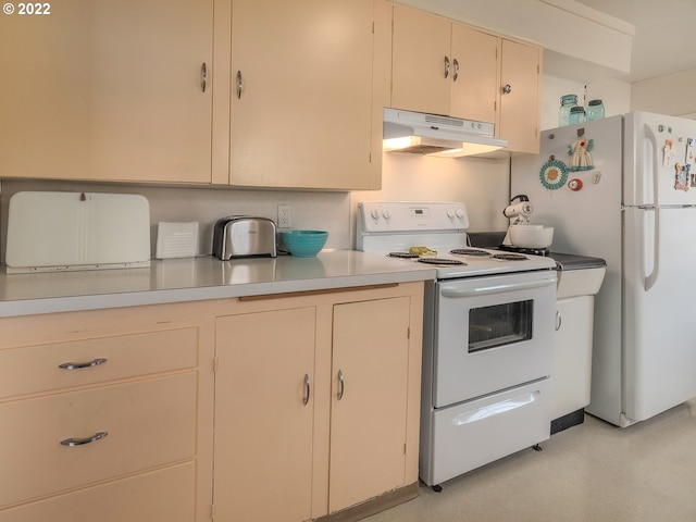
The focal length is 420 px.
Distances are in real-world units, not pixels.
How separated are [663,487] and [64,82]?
9.16 ft

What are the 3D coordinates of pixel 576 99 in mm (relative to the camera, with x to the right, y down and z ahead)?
(1545, -1090, 2816)

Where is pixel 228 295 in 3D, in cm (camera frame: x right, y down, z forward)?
(-35, 10, 123)

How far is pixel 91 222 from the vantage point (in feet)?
5.00

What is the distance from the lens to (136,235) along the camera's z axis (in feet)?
5.21

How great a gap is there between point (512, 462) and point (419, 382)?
77 cm

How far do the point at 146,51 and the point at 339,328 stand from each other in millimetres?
1155

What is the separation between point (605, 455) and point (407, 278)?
4.82ft

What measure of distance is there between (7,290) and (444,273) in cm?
137

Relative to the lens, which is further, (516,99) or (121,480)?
(516,99)

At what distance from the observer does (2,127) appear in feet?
4.11

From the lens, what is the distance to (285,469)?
1.38 meters

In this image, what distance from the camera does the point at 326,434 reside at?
1.46 meters

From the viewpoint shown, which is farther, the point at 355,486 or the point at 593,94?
the point at 593,94

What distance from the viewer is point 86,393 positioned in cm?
108

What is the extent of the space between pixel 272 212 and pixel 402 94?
2.77ft

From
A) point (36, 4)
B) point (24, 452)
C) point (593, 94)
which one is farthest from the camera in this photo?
point (593, 94)

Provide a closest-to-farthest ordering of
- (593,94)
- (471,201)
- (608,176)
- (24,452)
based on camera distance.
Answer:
(24,452), (608,176), (471,201), (593,94)

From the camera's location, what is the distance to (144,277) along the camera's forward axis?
1.34 m

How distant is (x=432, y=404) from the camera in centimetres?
167

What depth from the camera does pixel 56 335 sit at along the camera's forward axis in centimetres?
104

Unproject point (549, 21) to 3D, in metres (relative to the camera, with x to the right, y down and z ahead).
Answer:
(1.17, -1.39, 2.43)

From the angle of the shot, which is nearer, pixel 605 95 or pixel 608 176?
pixel 608 176
